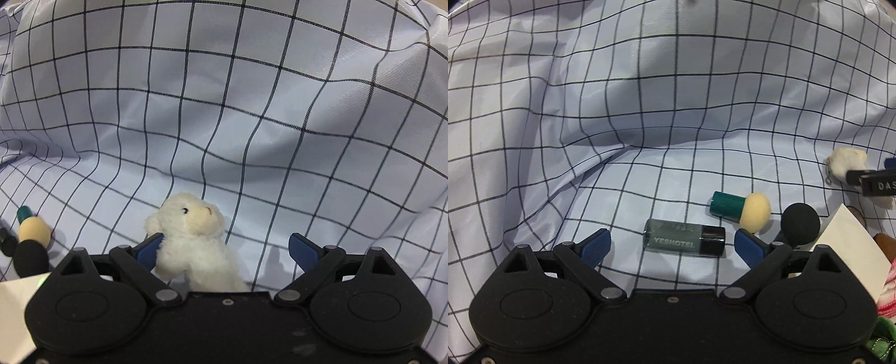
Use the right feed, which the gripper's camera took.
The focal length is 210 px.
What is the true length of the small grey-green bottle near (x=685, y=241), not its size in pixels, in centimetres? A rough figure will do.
Roughly 7 cm.
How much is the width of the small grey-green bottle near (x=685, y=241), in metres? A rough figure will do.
Roughly 0.03 m.
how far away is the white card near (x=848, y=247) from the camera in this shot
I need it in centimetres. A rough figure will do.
Roughly 12 cm.
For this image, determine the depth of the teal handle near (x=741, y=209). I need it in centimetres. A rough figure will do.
Roughly 18 cm.
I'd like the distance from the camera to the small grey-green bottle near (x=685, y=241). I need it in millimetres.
Roughly 169 mm.
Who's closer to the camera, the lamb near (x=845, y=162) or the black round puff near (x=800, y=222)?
The black round puff.
